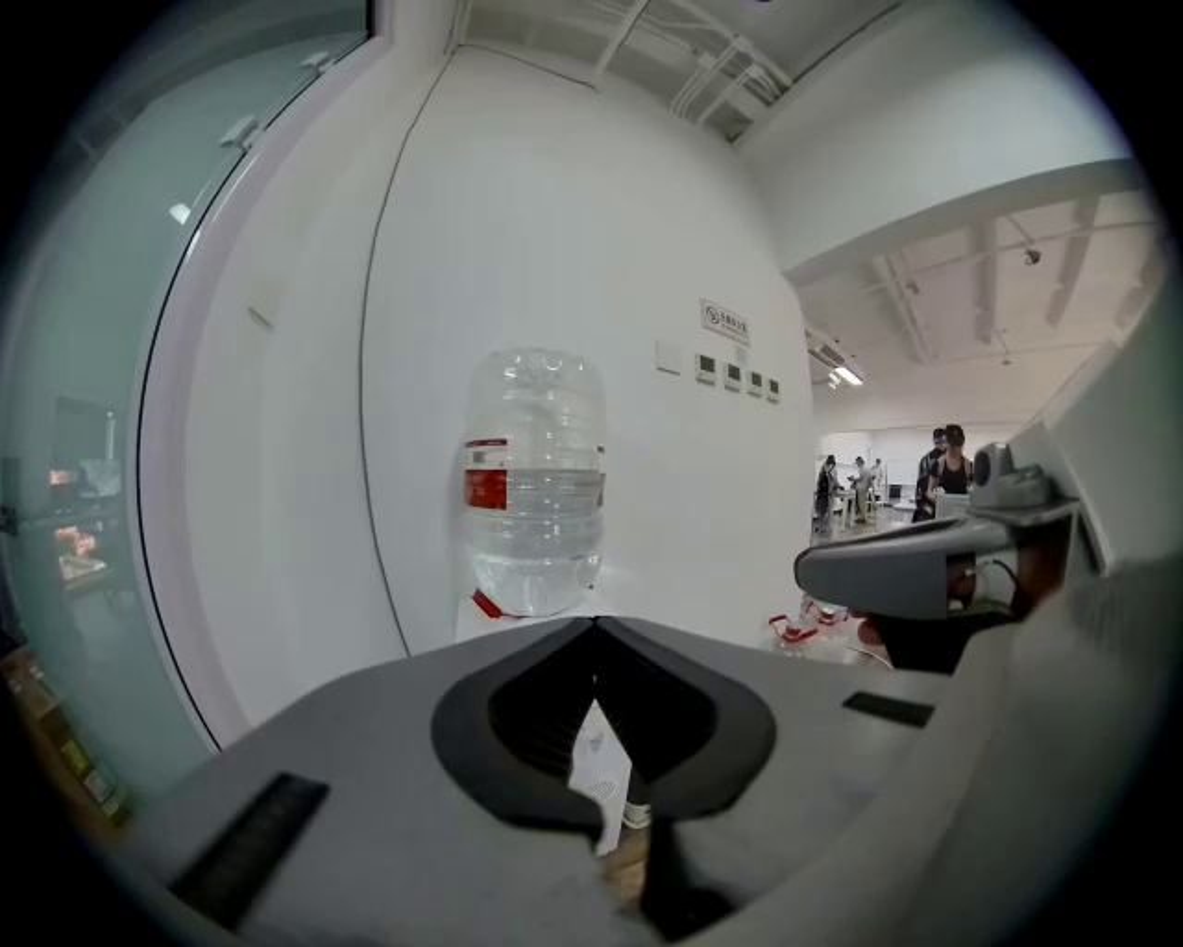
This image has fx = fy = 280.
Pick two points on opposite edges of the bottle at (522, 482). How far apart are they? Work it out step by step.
True span ~ 23.0 cm
Opposite edges: (463, 482), (605, 482)
Span in pixels = 605 - 463 = 142 px
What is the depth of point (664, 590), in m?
0.81
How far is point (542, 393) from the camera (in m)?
0.41
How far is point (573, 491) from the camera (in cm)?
42.5
